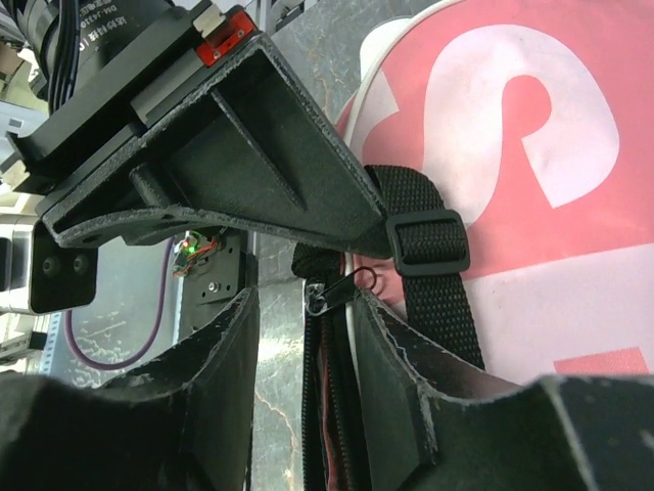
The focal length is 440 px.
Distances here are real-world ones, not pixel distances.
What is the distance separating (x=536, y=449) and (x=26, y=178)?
15.8cm

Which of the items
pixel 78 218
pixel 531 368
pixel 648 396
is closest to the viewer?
pixel 648 396

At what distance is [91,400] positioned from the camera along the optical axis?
3.9cm

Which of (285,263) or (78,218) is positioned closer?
(78,218)

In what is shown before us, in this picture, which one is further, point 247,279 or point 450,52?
point 247,279

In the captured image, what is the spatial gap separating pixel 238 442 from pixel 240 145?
0.317ft

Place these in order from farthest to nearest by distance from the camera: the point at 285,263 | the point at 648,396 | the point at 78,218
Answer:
the point at 285,263, the point at 78,218, the point at 648,396

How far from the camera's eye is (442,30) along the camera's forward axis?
0.535 feet

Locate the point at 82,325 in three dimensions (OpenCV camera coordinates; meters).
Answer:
(-0.368, 0.121, 0.648)

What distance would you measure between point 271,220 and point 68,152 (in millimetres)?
73

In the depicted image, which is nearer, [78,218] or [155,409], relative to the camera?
[155,409]

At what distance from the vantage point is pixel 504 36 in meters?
0.16

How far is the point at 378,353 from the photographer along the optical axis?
0.09 m

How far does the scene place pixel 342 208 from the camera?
0.484 feet

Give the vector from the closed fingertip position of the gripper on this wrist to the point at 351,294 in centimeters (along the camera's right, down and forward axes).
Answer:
(1.5, -0.1, 0.2)

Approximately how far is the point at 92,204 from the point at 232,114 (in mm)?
60

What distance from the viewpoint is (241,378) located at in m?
0.10

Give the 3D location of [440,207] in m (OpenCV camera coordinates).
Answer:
(0.037, -0.013, 0.147)

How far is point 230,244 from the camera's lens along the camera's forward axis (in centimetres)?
45.8

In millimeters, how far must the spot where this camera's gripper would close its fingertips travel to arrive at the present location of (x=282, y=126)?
58

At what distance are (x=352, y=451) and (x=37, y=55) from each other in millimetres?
184

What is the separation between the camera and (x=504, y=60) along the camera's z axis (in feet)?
0.52

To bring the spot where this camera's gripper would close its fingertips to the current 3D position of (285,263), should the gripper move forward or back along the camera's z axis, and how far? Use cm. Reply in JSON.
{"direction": "forward", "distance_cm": 26.5}

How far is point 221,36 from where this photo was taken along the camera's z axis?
0.14 meters

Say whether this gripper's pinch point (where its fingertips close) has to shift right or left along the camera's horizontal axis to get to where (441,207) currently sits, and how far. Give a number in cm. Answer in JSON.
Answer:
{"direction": "right", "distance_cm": 4.5}

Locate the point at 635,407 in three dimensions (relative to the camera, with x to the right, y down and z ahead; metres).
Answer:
(0.023, 0.012, 0.033)

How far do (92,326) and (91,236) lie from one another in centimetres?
54.2
